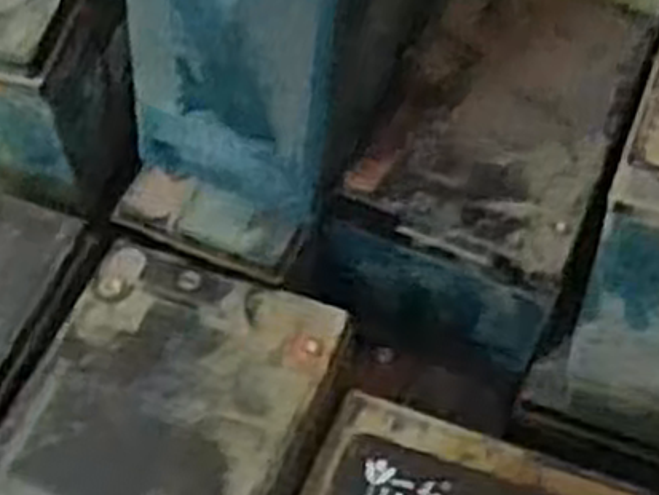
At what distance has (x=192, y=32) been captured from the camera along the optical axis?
42.6 centimetres

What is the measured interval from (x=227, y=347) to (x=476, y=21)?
0.631ft

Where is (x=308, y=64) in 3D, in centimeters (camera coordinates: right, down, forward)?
(-0.7, -6.1, 41.6)

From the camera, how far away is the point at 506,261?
0.470 metres

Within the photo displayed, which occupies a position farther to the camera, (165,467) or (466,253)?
(466,253)

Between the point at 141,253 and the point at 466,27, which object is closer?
the point at 141,253

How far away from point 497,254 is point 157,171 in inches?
5.57

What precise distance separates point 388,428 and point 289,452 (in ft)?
0.132

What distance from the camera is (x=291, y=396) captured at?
432mm

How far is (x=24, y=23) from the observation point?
0.464m

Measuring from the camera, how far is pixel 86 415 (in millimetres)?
429

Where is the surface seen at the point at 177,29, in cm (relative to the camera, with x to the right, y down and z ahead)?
(-5.2, -7.4, 42.8)

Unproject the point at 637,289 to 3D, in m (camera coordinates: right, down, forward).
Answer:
(0.105, 0.014, 0.419)

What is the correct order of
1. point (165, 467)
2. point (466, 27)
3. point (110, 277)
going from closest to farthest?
1. point (165, 467)
2. point (110, 277)
3. point (466, 27)

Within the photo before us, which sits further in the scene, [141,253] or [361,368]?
[361,368]

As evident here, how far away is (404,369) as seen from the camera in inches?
22.04

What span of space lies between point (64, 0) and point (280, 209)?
0.112 meters

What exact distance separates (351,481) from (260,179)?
0.508 ft

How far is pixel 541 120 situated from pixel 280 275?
0.124 m

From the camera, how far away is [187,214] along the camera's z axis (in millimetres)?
498

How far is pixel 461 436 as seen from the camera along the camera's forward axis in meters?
0.441

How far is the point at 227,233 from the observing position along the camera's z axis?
19.50 inches

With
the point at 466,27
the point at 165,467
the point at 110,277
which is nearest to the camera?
the point at 165,467
